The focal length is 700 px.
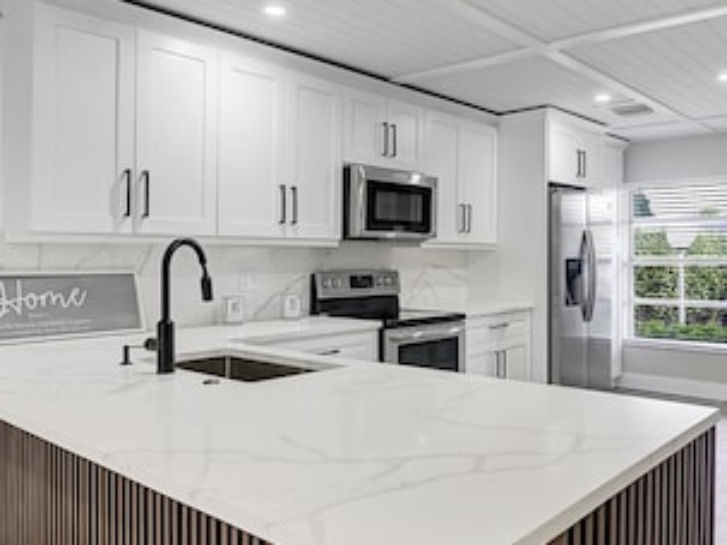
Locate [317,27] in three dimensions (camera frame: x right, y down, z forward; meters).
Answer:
(-0.21, -1.19, 3.38)

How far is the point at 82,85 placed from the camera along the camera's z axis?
116 inches

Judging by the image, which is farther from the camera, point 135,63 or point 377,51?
point 377,51

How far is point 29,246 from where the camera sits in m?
3.12

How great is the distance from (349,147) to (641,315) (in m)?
3.83

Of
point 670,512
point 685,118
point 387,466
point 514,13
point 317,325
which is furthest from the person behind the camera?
point 685,118

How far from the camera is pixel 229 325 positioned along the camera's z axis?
3.79 metres

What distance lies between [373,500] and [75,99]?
2436 mm

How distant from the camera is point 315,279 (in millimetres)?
4229

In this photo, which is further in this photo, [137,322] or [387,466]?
[137,322]

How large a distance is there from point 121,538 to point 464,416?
94 cm

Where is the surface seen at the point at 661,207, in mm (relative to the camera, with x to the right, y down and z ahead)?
(2792, -610, 6330)

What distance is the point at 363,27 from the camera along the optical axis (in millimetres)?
3350

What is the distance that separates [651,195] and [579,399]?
5.21 metres

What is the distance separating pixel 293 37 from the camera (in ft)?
11.6

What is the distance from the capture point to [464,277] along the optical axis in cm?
543

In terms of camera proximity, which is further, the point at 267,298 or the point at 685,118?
the point at 685,118

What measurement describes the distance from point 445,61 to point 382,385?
8.07ft

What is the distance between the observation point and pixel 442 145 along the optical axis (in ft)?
15.5

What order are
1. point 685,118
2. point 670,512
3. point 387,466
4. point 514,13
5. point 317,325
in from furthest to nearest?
point 685,118, point 317,325, point 514,13, point 670,512, point 387,466

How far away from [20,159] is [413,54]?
1.99 meters

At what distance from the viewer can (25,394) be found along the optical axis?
1.91m

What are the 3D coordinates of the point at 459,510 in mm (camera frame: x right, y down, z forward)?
(142, 341, 1016)
